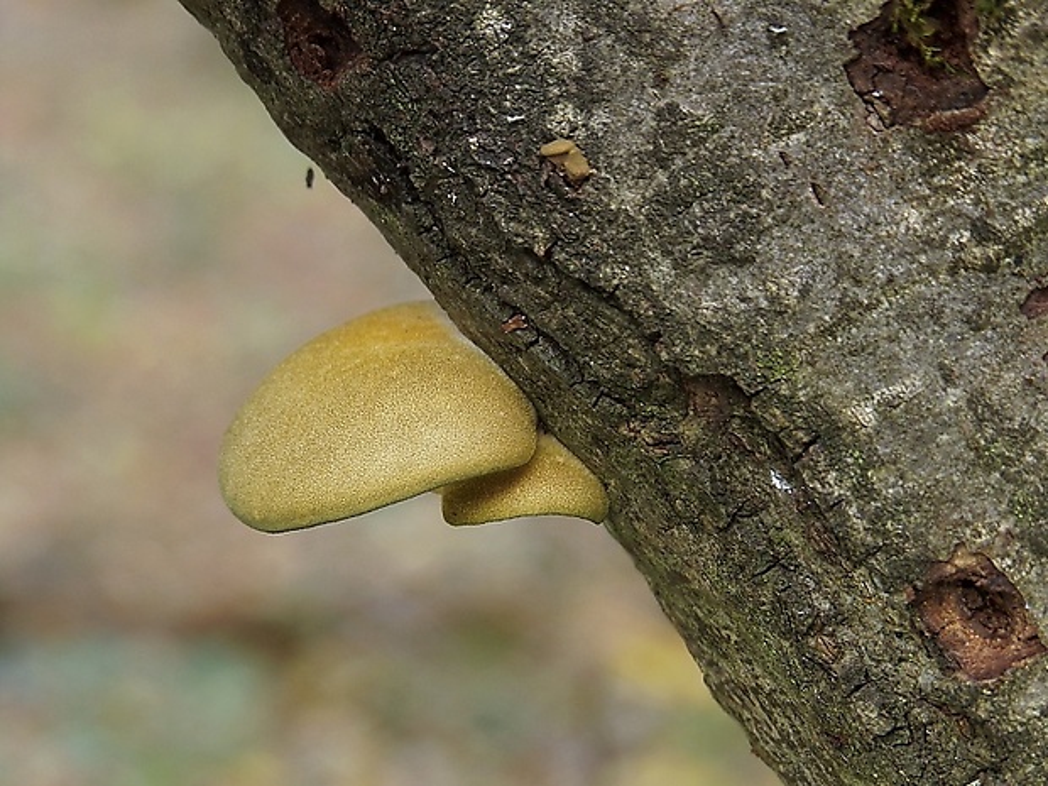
**Checking: how far is the bark knot @ 976,616 from my camera right now? Answer in centimeters. Just the number.**
25.5

**How far from the camera would you say the mushroom cap @ 371,421 is? Answer in centimeters. Just the number.**
28.5

**What is the depth value of the spot at 692,210? Answer in centimeters. Just the number.**
24.4

**depth from camera for the spot at 813,435
Answer in centimeters. Just the number.**
25.1

**How much distance lies between the mushroom cap @ 371,421 and the bark knot @ 976,616, point to point? Answer in centimeters. Just the number.**
9.8

**Estimate, in the real 3D scene, the distance from the spot at 692,210 to the spot at 350,0. Answer in centimeters. Just the number.**
5.5

